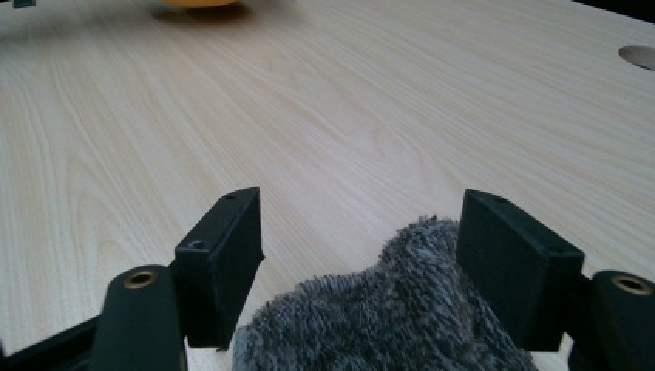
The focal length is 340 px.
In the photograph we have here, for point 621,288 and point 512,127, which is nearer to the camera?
point 621,288

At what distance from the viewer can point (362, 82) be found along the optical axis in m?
0.283

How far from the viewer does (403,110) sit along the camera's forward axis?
256mm

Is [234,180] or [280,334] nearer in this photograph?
[280,334]

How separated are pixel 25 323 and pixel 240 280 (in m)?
0.140

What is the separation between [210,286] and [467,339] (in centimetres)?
8.0

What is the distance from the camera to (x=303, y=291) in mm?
139

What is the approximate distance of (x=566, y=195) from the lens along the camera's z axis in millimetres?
199

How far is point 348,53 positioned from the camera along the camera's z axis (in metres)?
0.317

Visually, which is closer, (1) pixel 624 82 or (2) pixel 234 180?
(2) pixel 234 180

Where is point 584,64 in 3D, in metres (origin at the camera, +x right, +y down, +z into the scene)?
(0.232, -0.109, 0.299)

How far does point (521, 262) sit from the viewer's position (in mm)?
72

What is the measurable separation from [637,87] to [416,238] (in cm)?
28.1

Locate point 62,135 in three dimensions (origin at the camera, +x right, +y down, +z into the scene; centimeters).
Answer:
(-19.2, -3.6, 24.1)

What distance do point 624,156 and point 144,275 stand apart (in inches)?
11.08

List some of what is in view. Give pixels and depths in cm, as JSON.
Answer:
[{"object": "cloth", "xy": [386, 317], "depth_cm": 12.6}]

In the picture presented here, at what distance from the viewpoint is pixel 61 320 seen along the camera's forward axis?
0.501ft

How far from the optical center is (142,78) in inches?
11.50
